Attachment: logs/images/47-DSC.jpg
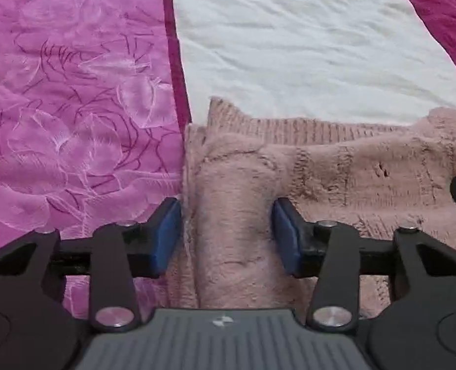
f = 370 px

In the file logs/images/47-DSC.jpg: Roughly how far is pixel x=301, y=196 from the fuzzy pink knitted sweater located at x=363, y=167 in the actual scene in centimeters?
Straight line: 3.7 centimetres.
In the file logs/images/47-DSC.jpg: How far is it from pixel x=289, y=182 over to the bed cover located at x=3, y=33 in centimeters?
Just about 23.5 centimetres.
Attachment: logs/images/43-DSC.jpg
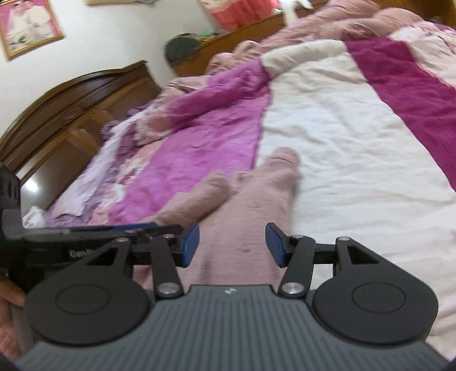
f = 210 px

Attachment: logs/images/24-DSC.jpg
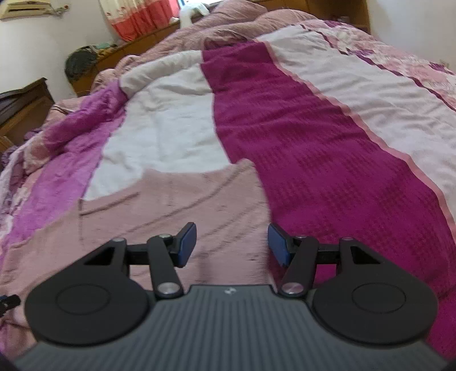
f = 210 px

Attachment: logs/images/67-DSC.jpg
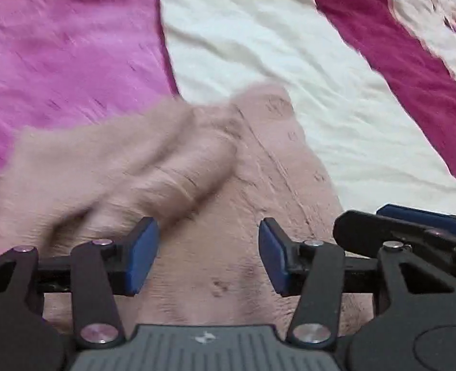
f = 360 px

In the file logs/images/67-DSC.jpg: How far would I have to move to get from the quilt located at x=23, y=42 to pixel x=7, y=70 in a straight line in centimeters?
I'd say 6.0 centimetres.
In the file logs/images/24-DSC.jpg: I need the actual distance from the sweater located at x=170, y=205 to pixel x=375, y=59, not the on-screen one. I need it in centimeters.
It comes to 54.7 centimetres.
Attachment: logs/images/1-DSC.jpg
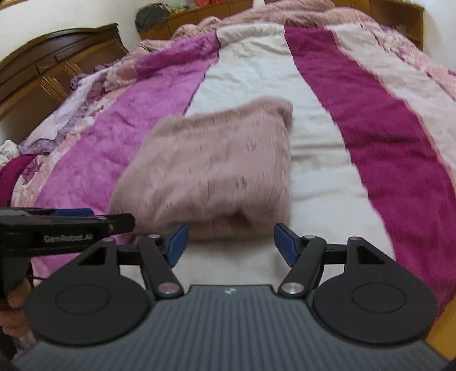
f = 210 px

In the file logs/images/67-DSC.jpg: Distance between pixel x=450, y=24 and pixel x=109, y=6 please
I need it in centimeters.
About 77.9 centimetres.
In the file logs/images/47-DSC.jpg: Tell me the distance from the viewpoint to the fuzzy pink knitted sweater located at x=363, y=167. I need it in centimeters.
I'd estimate 17.5 centimetres.
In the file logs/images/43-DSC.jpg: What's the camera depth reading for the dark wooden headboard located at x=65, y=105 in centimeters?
It's 106.0 centimetres away.
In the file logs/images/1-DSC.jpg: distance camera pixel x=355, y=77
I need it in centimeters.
39.2 centimetres.
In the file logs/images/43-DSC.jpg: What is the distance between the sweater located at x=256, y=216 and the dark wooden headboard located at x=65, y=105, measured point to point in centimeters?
About 153.3 centimetres, straight-line.
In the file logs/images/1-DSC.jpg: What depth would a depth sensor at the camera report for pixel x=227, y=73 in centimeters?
Close to 56.2 centimetres.
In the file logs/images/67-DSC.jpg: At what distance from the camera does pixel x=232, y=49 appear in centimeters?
Roughly 40.3 centimetres from the viewpoint.
